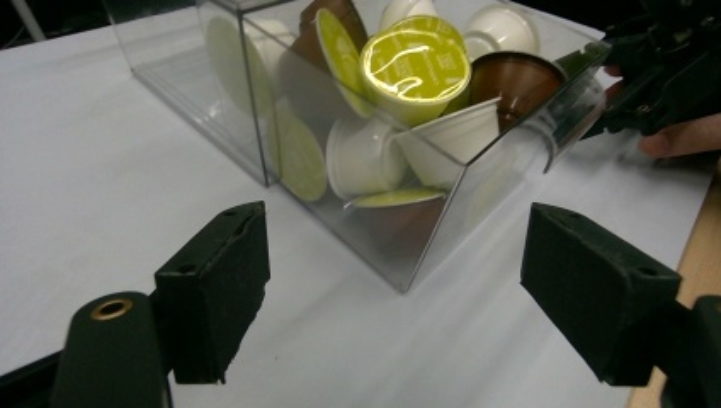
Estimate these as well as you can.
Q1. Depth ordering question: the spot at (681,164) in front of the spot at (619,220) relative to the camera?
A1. No

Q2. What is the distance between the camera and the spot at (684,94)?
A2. 29.7cm

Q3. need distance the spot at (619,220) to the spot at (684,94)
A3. 11.2cm

